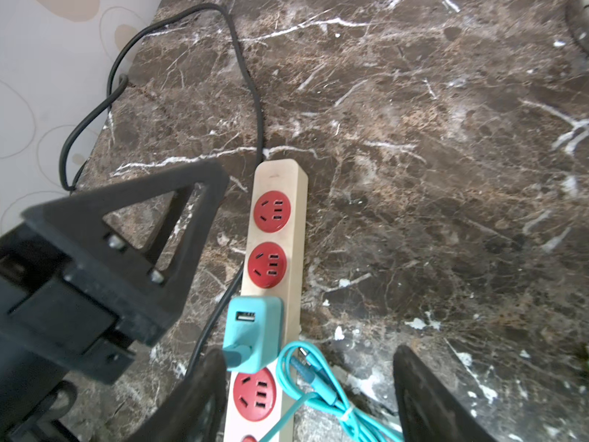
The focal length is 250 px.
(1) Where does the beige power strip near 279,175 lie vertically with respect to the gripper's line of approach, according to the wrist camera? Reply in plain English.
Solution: In the wrist camera image, the vertical offset of the beige power strip near 279,175 from the gripper's pointing line is 1.9 centimeters up.
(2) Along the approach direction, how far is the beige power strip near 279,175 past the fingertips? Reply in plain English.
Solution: The axial distance from the jaws to the beige power strip near 279,175 is 16.1 centimeters.
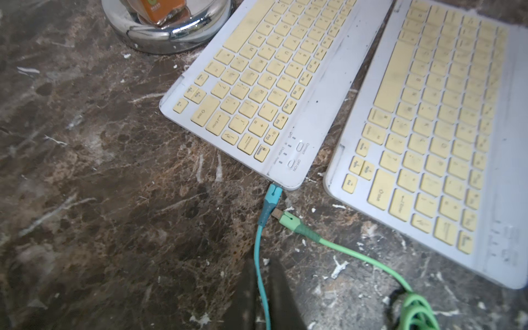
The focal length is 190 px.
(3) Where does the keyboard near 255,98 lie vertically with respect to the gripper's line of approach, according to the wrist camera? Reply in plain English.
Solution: In the wrist camera image, the vertical offset of the keyboard near 255,98 from the gripper's pointing line is 6.2 centimeters up.
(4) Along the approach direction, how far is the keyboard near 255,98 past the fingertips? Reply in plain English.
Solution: The axial distance from the jaws to the keyboard near 255,98 is 12.0 centimeters.
